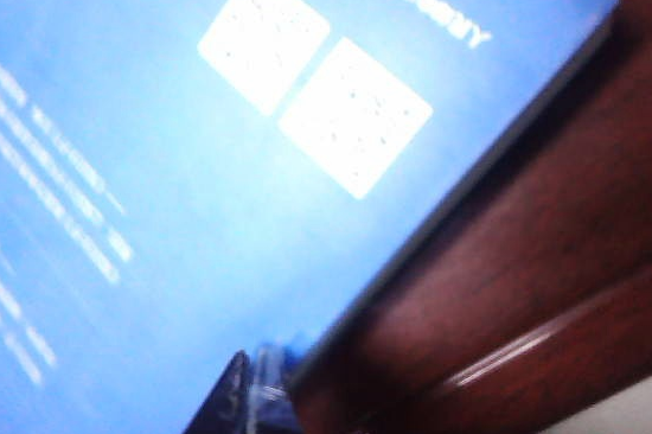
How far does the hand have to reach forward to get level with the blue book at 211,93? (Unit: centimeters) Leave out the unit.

4.8

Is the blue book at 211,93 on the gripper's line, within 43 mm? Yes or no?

yes

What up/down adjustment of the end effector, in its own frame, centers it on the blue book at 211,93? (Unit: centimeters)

up: 3.0

